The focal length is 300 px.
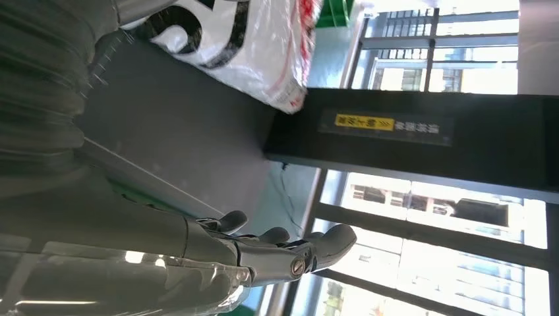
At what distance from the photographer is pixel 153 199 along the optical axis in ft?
0.578

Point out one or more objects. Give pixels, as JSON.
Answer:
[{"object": "package", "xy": [244, 40]}]
